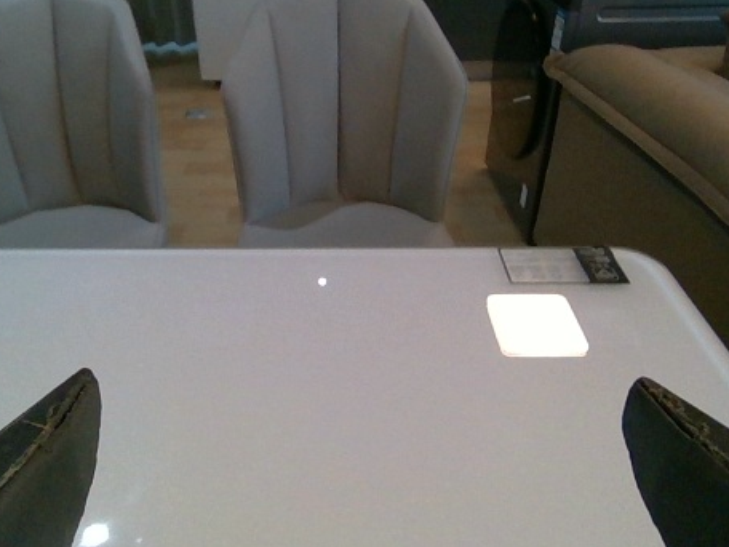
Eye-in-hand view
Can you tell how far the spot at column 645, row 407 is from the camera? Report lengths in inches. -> 3.9 in.
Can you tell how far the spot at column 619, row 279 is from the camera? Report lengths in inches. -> 30.2 in.
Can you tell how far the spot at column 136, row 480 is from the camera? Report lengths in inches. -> 19.6 in.
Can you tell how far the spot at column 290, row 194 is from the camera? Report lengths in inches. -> 51.7 in.
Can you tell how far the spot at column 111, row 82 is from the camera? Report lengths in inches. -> 44.3 in.
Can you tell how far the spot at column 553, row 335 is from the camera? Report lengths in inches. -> 26.6 in.
